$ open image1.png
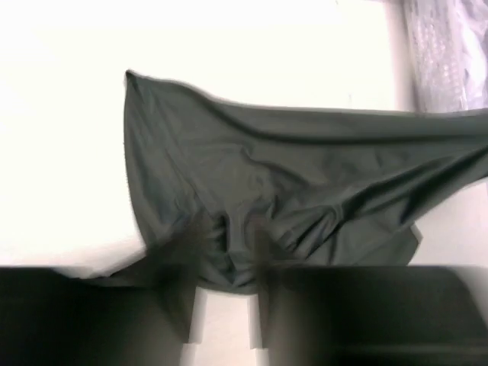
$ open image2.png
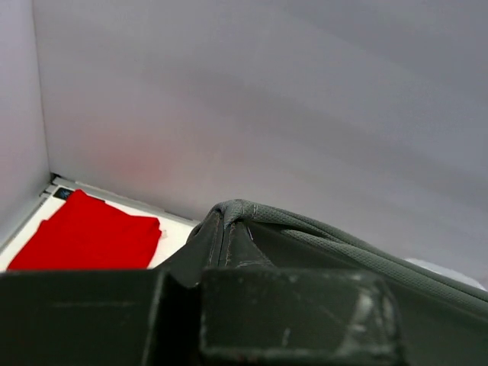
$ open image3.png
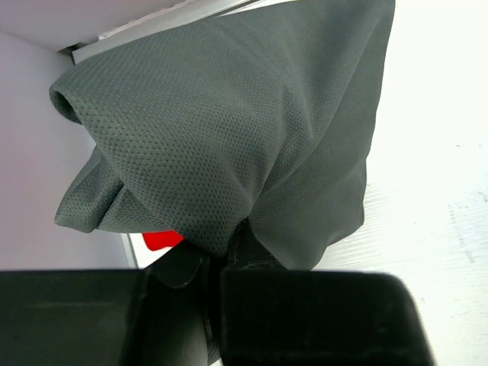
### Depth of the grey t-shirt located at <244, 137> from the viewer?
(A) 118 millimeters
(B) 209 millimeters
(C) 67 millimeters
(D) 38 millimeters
(A)

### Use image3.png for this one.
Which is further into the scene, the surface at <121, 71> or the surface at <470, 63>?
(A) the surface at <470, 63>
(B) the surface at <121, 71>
(A)

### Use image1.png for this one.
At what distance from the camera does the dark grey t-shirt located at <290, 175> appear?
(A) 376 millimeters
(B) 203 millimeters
(A)

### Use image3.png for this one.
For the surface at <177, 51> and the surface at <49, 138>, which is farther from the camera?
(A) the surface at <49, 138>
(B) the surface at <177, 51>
(A)

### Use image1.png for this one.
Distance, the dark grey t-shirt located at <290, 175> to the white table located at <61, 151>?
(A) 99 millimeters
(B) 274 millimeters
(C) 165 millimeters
(B)

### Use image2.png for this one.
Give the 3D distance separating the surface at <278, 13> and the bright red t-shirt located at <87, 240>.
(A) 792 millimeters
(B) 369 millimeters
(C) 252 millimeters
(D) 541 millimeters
(D)

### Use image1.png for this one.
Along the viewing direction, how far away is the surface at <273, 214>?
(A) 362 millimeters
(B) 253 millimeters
(A)

